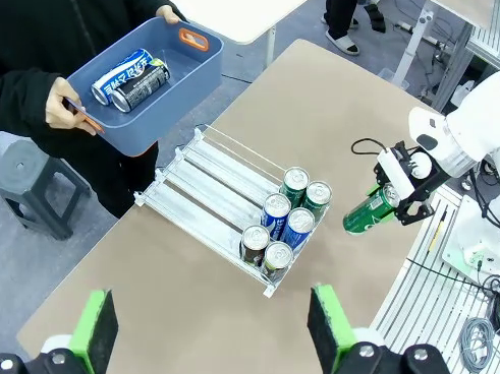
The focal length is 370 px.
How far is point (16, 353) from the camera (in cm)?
145.7
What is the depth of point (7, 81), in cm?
61.3
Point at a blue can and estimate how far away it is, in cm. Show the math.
Position in the image: (131, 68)
Endpoints: (96, 98), (147, 51)
Span in the image = √((147 - 96)² + (98 - 51)²) = 69 px
True span ≈ 14.0 cm
Distance from the camera = focal length · true span / span in the image = 370 · 14.0 / 69 = 75.1 cm
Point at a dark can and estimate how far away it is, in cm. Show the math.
Position in the image: (137, 88)
Endpoints: (115, 106), (165, 66)
Span in the image = √((165 - 115)² + (106 - 66)²) = 64 px
True span ≈ 13.0 cm
Distance from the camera = focal length · true span / span in the image = 370 · 13.0 / 64 = 75.2 cm
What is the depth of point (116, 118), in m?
0.714
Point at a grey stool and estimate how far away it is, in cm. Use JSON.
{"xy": [26, 170], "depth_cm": 147.0}
